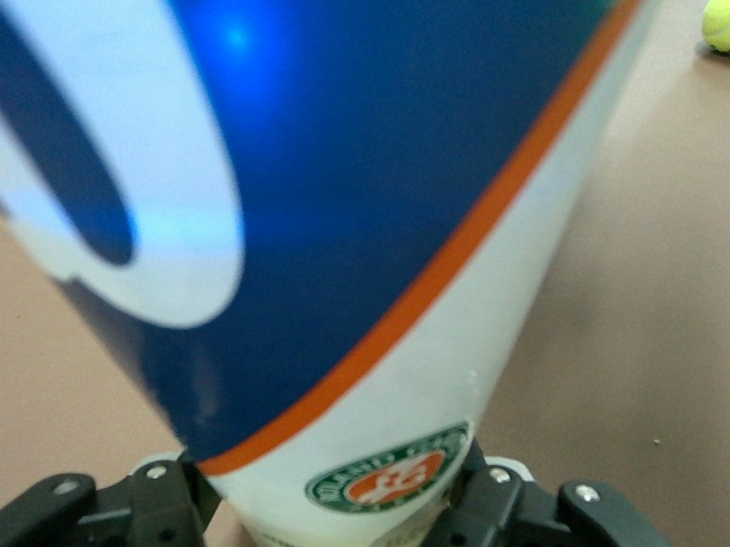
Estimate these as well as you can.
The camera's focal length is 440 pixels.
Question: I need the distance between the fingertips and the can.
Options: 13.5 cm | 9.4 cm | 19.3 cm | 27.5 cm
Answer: 13.5 cm

